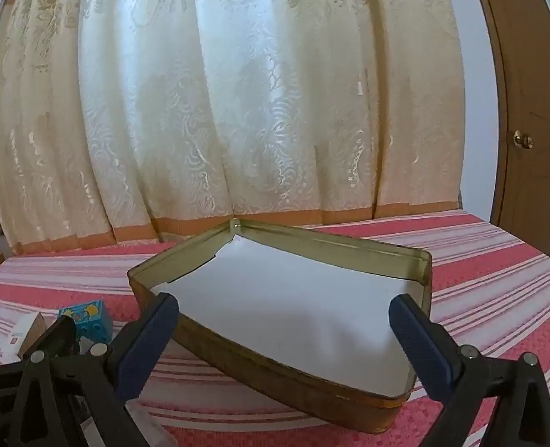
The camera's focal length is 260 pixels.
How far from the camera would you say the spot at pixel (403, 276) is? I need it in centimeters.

28.5 cm.

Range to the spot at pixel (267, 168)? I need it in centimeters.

43.6 cm.

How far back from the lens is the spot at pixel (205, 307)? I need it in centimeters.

28.0 cm.

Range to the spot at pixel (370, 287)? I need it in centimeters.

28.4 cm.

